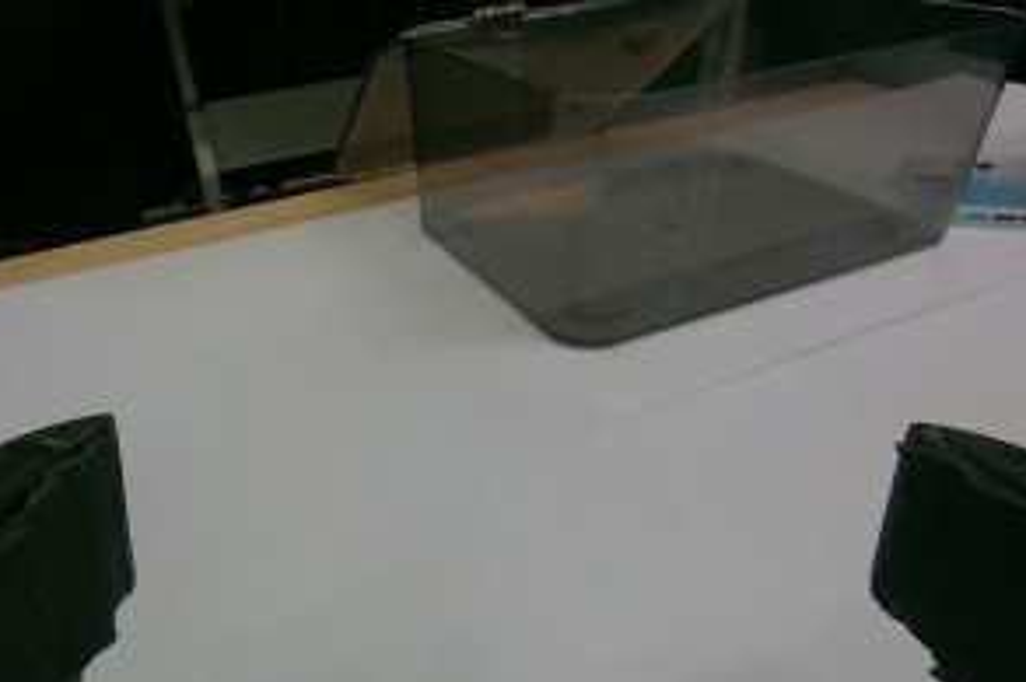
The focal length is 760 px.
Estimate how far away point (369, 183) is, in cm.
48.8
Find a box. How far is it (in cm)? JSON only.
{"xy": [691, 152], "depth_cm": 27.4}
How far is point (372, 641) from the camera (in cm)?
20.3
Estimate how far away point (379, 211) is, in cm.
44.4
